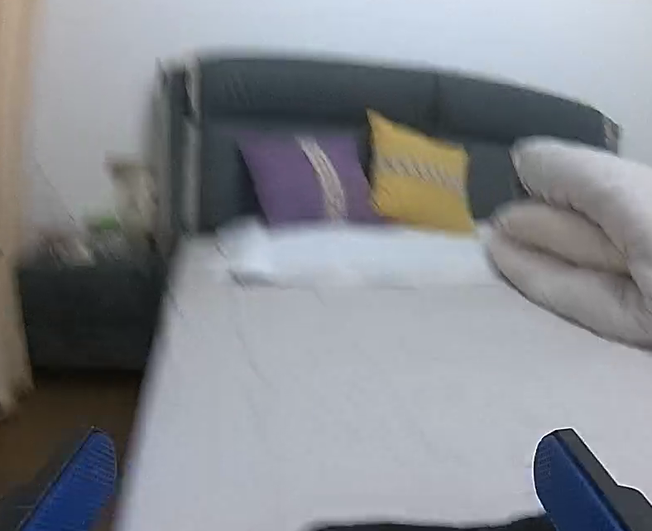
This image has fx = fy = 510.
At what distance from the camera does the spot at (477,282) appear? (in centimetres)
166.3 cm
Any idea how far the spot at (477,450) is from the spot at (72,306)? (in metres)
1.436 m
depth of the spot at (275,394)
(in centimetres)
83.0 cm
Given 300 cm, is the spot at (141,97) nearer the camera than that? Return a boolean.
true
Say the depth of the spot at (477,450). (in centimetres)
69.4 cm
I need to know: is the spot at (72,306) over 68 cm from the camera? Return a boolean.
true
